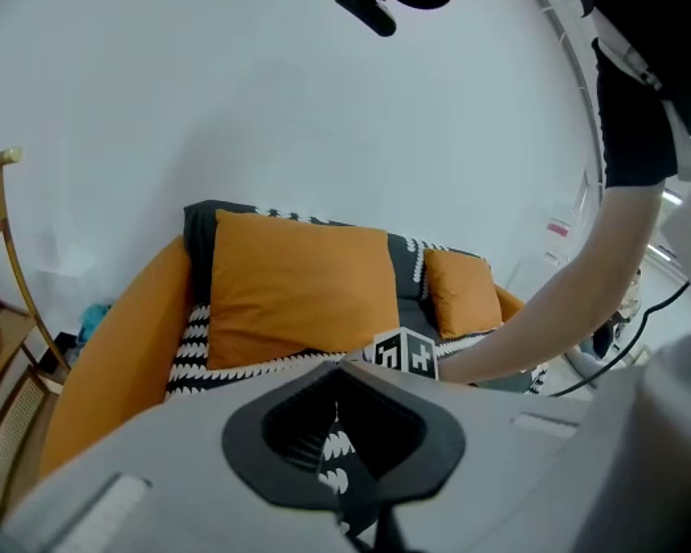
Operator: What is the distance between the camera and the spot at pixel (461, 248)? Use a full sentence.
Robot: The estimated depth of the spot at pixel (461, 248) from the camera is 100.7 centimeters.
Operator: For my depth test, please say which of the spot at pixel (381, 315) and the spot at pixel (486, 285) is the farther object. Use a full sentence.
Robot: Out of the spot at pixel (381, 315) and the spot at pixel (486, 285), the one further from the camera is the spot at pixel (486, 285).
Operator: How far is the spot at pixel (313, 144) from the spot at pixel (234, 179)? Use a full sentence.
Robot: The estimated distance from the spot at pixel (234, 179) to the spot at pixel (313, 144) is 26.1 centimeters.
